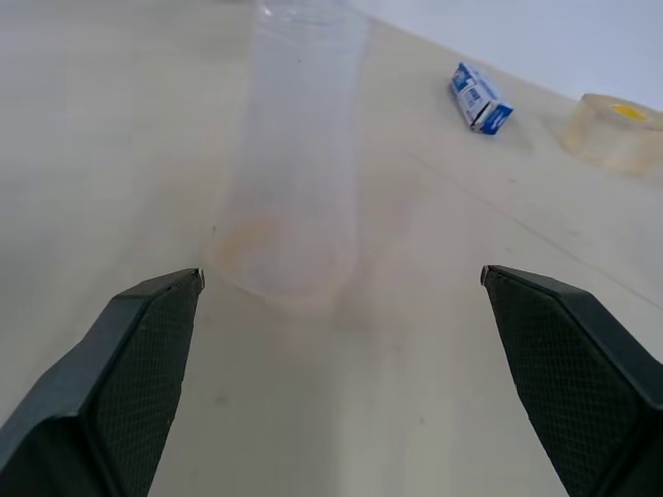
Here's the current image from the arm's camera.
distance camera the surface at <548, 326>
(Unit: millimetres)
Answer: 75 mm
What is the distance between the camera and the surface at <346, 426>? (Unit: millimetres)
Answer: 176 mm
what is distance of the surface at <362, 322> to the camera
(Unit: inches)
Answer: 8.6 in
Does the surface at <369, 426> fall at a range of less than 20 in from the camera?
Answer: Yes
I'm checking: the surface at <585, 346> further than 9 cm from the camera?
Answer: No
